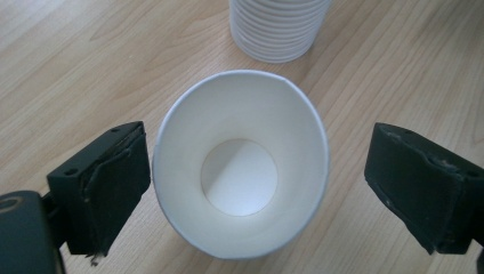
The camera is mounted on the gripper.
need width of the single paper cup at <240, 171>
(A) 2.6in (B) 1.2in (C) 0.5in (D) 0.2in
(A) 2.6in
